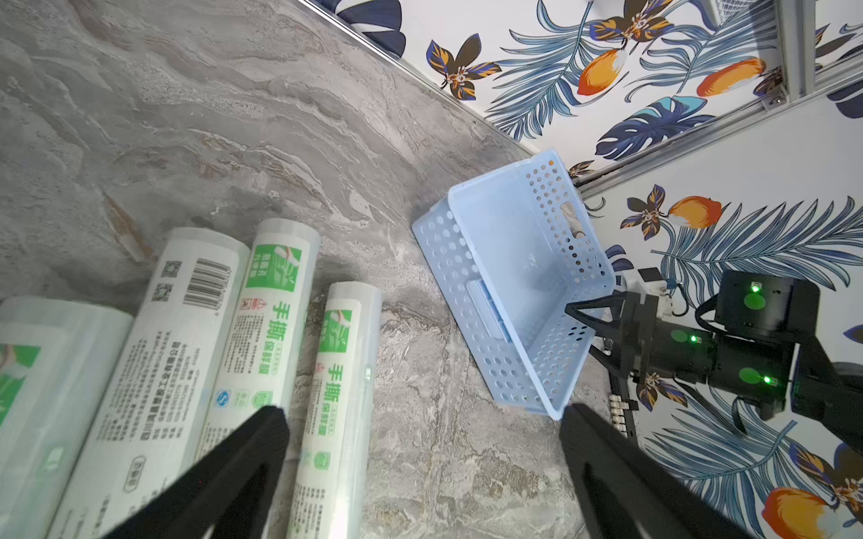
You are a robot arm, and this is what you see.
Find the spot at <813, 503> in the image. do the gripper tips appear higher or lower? Higher.
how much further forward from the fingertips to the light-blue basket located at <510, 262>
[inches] About 14 inches.
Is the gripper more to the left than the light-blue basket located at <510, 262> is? Yep.
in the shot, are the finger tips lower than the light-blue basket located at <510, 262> Yep.
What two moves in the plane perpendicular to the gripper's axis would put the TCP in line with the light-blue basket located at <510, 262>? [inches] 5 inches right; 6 inches down.
